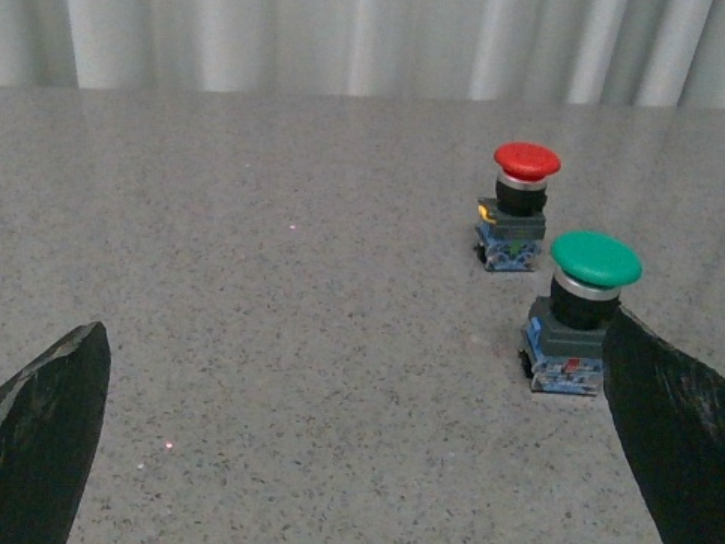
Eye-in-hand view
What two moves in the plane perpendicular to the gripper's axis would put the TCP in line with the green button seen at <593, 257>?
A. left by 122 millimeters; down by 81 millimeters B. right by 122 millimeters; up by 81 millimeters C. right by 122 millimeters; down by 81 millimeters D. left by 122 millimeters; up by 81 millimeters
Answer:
C
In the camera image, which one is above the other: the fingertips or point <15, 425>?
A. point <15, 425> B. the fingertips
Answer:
B
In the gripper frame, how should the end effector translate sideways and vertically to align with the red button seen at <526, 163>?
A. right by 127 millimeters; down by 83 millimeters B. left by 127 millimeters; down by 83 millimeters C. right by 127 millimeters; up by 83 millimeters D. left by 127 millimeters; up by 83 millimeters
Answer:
A
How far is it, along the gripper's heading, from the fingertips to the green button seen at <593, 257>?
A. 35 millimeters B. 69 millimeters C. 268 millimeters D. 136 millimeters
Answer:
D
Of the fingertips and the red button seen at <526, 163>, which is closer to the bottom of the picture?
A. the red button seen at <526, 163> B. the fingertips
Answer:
B
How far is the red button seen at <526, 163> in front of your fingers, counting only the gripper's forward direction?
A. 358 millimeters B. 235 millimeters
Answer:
B
